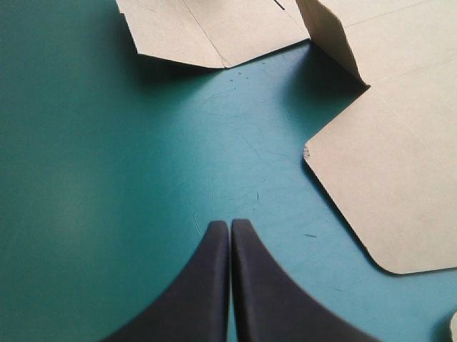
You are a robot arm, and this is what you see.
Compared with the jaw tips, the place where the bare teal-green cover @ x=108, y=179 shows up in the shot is higher.
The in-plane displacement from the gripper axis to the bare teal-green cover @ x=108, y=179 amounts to 0.101 m left and 0.056 m down.
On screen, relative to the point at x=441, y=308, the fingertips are higher.
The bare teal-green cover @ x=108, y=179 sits 0.210 m from the gripper's fingertips.
